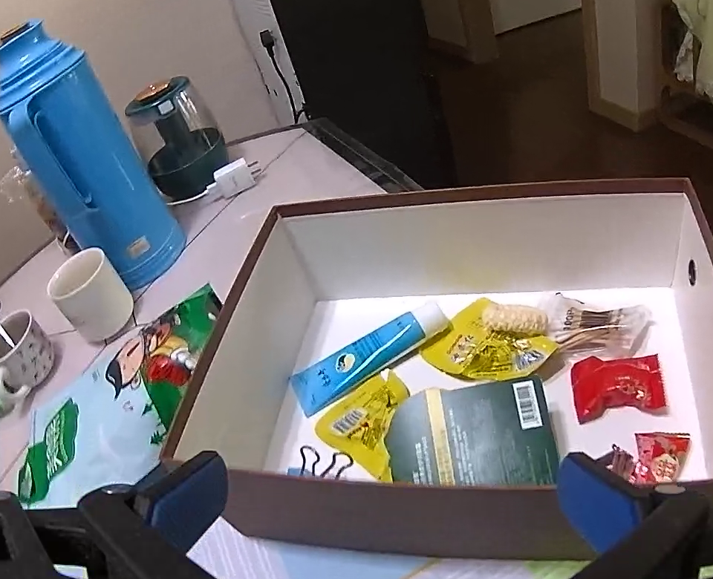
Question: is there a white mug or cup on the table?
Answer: yes, there is

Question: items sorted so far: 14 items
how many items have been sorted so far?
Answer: 14 items

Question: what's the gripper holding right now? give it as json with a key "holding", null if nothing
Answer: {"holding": null}

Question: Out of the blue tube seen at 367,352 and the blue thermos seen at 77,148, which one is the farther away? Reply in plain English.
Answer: The more distant is the blue thermos.

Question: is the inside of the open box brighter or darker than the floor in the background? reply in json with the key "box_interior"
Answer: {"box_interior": "brighter"}

